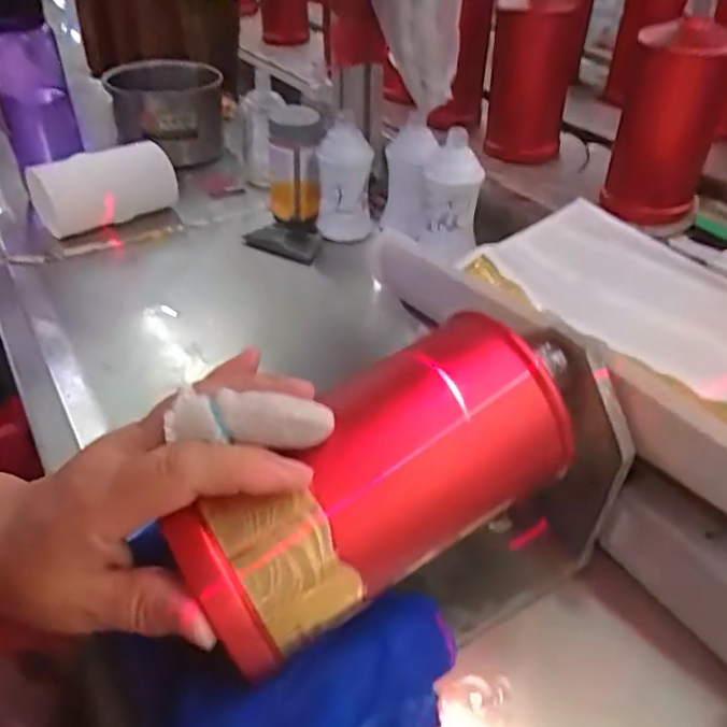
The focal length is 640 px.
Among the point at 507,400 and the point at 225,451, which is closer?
the point at 225,451

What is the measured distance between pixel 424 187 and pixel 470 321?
367 millimetres

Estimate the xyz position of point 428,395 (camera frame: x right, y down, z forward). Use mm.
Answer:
(26, 13, 258)

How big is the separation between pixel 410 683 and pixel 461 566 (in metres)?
0.08

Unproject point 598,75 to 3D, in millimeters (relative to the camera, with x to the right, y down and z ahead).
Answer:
(373, -457, 1010)

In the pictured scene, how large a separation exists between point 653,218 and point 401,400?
50.0 centimetres

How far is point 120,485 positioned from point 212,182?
611 millimetres

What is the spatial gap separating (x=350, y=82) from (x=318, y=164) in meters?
0.14

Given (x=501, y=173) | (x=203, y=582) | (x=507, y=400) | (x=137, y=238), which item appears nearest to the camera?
(x=203, y=582)

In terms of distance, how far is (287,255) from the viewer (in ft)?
2.06

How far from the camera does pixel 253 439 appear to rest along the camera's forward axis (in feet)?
0.77

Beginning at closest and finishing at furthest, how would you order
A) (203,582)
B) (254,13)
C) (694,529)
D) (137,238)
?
1. (203,582)
2. (694,529)
3. (137,238)
4. (254,13)

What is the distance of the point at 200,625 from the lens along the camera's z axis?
0.719 ft

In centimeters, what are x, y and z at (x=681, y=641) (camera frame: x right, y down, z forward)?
(16.1, 14.1, 32.2)

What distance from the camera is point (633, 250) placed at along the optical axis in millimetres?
504

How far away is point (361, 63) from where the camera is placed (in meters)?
0.66

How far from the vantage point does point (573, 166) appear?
0.77m

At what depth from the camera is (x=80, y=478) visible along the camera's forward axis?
23.0 centimetres

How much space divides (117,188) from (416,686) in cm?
58.1

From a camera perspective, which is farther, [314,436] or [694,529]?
[694,529]

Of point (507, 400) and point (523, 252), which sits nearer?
point (507, 400)

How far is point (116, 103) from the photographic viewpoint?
2.474ft

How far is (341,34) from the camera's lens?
68.6cm
